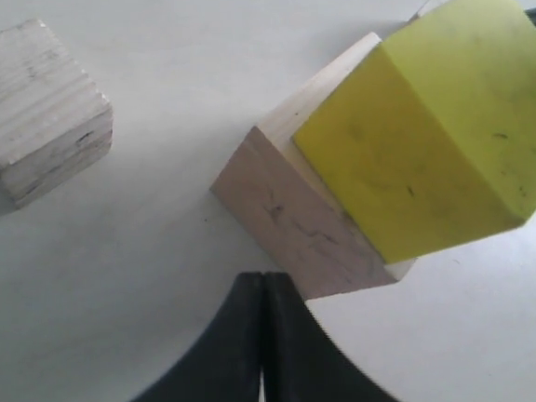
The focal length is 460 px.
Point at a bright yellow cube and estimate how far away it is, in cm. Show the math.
Position in the image: (435, 144)
Endpoints: (382, 42), (521, 223)
Size in the image = sqrt((521 - 382)^2 + (223 - 42)^2) = 228 px
True size: about 5.8 cm
Depth = focal length * true size / size in the image = 460 * 5.8 / 228 = 11.7 cm
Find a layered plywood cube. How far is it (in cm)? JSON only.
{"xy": [39, 119], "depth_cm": 17.7}
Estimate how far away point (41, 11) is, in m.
0.243
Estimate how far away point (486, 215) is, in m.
0.124
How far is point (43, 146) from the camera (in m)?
0.175
